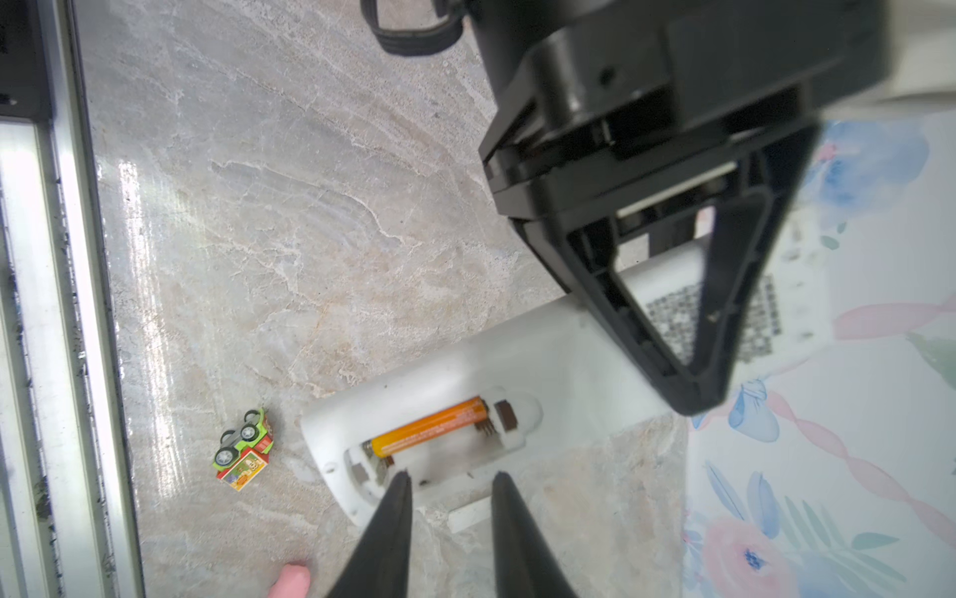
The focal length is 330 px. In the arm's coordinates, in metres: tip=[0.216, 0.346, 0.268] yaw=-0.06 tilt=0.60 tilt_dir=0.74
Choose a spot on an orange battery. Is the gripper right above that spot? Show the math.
Orange battery: pixel (469, 412)
Spot straight below the gripper: (449, 490)
Gap right in the picture ≈ 0.015 m
Gap up in the picture ≈ 0.014 m
Picture right, in the arm's axes = (cos(yaw), sin(yaw)) = (cos(-0.06), sin(-0.06)) = (0.998, -0.060)
Picture up, in the arm's axes = (-sin(yaw), cos(yaw)) = (0.060, 0.998)
Move = gap right · picture right + gap up · picture up = 0.015 · (0.998, -0.060) + 0.014 · (0.060, 0.998) = (0.016, 0.013) m
Goal = tip + move = (0.216, 0.346) + (0.016, 0.013) = (0.232, 0.359) m
Distance to move = √(0.016² + 0.013²) = 0.021 m
Lined up (within 0.02 m)? 0.021 ≥ 0.02, so no
